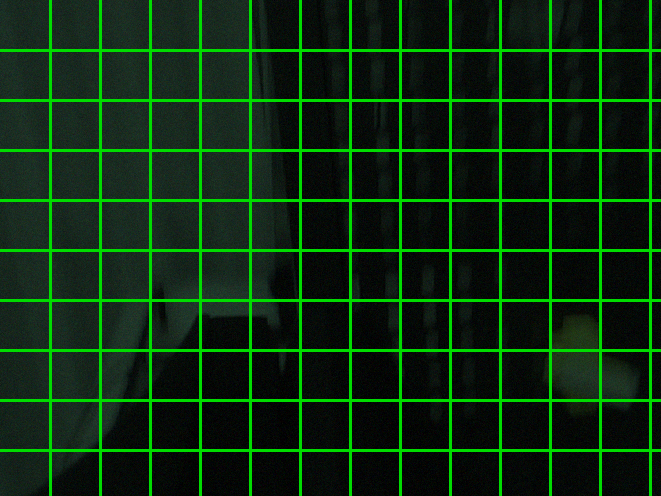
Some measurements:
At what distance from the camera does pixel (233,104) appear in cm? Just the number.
99.5
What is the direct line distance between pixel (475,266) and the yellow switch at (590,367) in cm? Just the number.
6.5
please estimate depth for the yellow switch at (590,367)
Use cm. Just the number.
31.5
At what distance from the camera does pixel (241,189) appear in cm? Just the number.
104.4
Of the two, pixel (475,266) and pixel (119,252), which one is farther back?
pixel (119,252)
